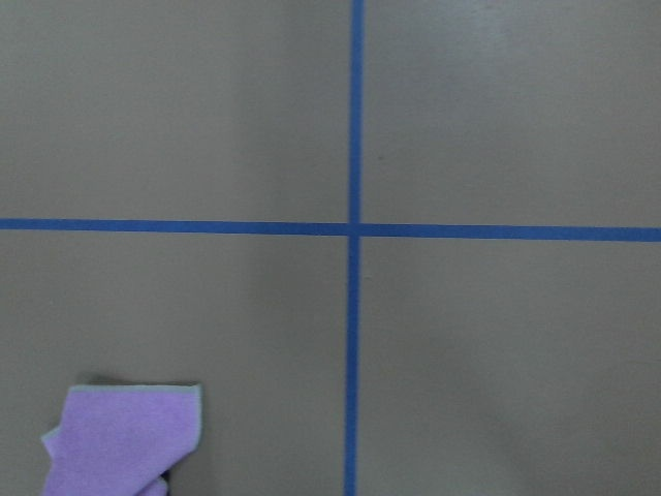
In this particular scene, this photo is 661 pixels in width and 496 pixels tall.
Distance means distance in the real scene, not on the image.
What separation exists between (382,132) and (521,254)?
141 millimetres

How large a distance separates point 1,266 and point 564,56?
511 millimetres

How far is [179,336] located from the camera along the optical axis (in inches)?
16.17

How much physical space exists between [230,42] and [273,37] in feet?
0.120

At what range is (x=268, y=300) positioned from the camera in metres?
0.395

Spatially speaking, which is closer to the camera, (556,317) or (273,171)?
(556,317)

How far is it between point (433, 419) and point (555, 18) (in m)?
0.315

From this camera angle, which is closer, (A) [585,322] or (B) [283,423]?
(A) [585,322]

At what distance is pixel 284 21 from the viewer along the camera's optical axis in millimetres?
386

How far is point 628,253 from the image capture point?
1.132 feet

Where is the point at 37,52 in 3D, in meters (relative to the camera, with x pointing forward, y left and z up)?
(0.429, 0.265, 0.175)

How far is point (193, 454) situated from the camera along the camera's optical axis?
412mm

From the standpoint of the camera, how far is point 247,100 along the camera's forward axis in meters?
0.394

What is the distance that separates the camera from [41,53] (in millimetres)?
428

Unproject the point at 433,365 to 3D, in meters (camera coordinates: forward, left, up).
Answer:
(0.372, -0.079, -0.093)

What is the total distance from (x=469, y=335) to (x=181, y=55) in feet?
1.079

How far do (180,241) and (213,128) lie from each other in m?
0.099

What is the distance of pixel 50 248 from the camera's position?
1.417 feet

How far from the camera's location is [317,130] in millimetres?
384

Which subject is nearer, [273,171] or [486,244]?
[486,244]

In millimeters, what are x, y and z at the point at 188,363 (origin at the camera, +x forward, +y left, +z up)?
(410, 123, -100)
